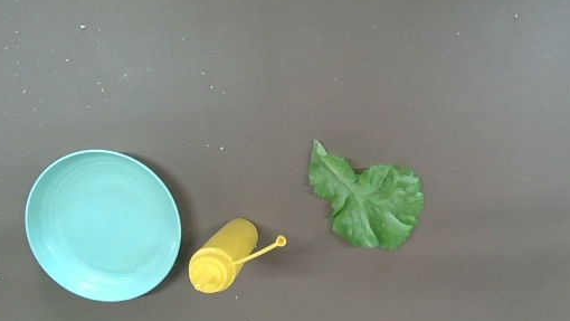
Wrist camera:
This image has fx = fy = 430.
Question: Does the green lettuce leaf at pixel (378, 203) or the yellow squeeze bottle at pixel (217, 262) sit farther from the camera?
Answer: the green lettuce leaf

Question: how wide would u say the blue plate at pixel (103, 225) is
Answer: 19.5 centimeters

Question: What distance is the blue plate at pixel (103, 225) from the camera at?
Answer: 56.6 centimeters

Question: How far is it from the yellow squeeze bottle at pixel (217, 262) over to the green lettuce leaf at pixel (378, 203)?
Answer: 22.5 centimeters

